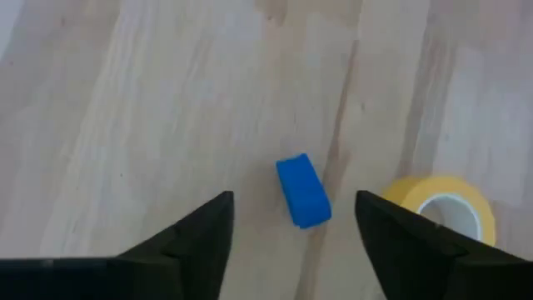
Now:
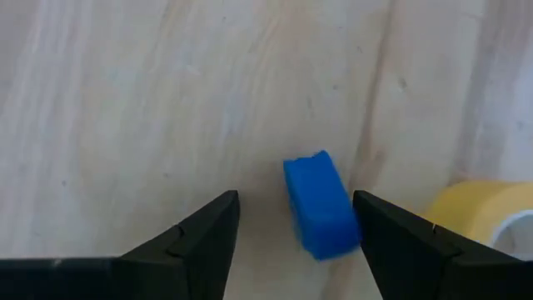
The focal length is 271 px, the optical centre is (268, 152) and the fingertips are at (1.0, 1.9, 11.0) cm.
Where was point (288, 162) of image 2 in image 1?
[279, 163]
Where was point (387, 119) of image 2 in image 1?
[351, 131]
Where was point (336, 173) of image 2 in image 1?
[313, 169]
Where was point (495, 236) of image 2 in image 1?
[421, 207]
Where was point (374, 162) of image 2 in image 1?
[342, 160]
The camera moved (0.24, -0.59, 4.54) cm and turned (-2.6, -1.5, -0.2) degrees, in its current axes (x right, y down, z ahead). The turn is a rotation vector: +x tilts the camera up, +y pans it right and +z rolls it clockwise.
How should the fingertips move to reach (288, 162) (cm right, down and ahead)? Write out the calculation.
In image 1: (279, 163)
Lens distortion: small, but the parallax is too slight for a reliable depth
Estimated depth ~ 10.4 cm
Right of the camera = (x - centre x) * depth / focal length = (288 - 268) * 10.4 / 271 = 0.8 cm
Down from the camera = (y - centre y) * depth / focal length = (162 - 152) * 10.4 / 271 = 0.4 cm
From the fingertips = (right, down, depth) - fingertips = (0.8, 0.4, 10.4) - (1.0, 1.9, 11.0) = (-0.2, -1.5, -0.6) cm
Is that point where the fingertips would close? maybe
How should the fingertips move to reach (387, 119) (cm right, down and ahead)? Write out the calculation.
In image 1: (351, 131)
Lens distortion: small
Without the rotation = (351, 131) rotated by (2.6, 1.5, 0.2) degrees = (359, 119)
Shift in x = 359 - 387 = -28 px
Pixels from centre = 359 - 268 = 91 px
Depth = (focal length * move right - pixels from centre * move ahead) / shift = (271 * 0.24 - 91 * 4.54) / (-28) = (65.04 - 413.14) / (-28) = -348.1 / (-28) = 12.4 cm
Right of the camera = (x - centre x) * depth / focal length = (387 - 268) * 12.4 / 271 = 5.4 cm
Down from the camera = (y - centre y) * depth / focal length = (119 - 152) * 12.4 / 271 = -1.5 cm
From the fingertips = (right, down, depth) - fingertips = (5.4, -1.5, 12.4) - (1.0, 1.9, 11.0) = (4.4, -3.4, 1.4) cm
Is that point where the fingertips would close? no
